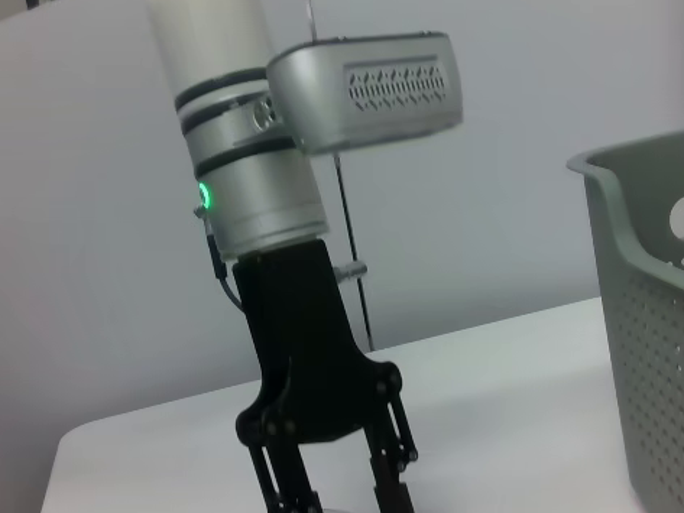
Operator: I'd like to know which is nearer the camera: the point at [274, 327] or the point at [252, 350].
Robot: The point at [274, 327].
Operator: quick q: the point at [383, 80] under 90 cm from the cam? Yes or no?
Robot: Yes.
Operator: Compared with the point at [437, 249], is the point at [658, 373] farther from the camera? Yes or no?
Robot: No.
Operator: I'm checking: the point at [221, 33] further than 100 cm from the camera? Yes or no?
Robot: No.
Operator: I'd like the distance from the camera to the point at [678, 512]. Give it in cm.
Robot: 42.5 cm.
